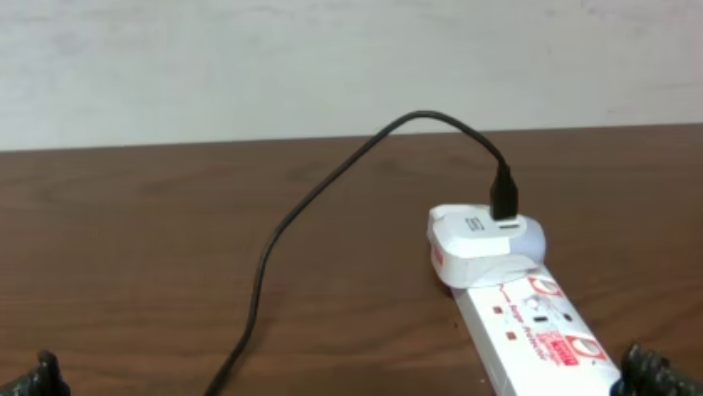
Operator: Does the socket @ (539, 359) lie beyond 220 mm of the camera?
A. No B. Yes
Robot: B
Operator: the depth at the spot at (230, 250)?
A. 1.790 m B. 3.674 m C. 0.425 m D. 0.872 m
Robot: C
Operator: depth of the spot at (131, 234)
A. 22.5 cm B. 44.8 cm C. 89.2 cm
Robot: B
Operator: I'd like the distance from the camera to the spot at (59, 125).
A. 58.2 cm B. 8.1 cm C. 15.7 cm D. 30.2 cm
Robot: A
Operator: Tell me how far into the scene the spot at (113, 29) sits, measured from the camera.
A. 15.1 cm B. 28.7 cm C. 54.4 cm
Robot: C
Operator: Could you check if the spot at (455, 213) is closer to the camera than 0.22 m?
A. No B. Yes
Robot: A
